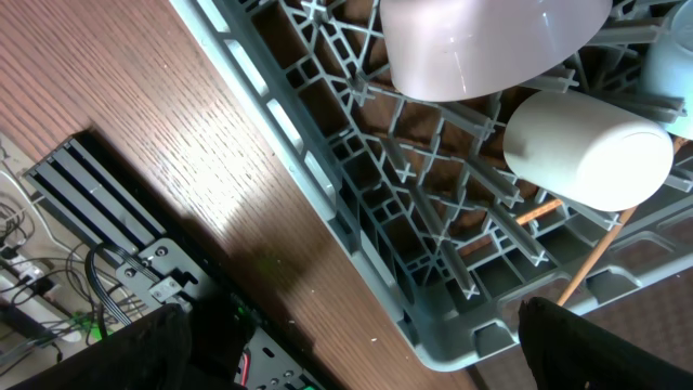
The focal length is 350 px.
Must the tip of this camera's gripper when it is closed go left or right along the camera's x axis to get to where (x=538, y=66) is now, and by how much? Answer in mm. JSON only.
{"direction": "right", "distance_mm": 86}

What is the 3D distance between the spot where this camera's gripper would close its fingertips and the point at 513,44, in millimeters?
136

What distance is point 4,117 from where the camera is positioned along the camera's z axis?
0.28 metres

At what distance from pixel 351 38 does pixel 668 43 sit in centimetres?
20.2

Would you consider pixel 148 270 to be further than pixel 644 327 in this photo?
No

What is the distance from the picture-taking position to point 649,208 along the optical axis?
0.28 meters

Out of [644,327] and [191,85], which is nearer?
[191,85]

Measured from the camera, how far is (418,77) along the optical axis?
0.599 ft

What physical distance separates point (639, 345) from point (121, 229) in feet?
1.84

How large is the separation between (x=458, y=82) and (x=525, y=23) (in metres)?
0.04

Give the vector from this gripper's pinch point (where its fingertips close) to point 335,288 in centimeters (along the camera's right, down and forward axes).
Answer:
(-1.3, 6.1, 26.5)

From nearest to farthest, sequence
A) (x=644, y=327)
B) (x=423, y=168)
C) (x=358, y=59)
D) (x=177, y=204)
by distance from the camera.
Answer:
(x=358, y=59), (x=423, y=168), (x=177, y=204), (x=644, y=327)

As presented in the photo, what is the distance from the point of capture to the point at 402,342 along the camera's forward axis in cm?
39.1

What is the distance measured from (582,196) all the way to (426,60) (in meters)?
0.13

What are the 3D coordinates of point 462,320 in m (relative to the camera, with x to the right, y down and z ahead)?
(0.096, 0.105, 0.298)

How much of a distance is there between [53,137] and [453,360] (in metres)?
0.37

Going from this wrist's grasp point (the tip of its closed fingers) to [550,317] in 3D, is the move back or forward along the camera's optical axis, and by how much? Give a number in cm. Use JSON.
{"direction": "back", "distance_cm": 1.9}

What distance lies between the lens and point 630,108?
0.790ft

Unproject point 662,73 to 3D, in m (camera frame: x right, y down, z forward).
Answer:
(0.197, -0.077, 0.219)

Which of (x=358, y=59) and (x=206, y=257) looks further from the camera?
(x=206, y=257)

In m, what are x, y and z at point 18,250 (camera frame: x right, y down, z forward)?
(-0.304, 0.051, 0.321)

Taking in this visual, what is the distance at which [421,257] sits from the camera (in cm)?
33.0

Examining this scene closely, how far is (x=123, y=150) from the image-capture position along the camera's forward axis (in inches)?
11.73

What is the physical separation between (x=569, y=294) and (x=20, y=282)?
0.48 metres

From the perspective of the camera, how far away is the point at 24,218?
1.017 feet

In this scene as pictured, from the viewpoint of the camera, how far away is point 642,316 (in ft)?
1.27

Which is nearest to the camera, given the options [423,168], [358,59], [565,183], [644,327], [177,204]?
[565,183]
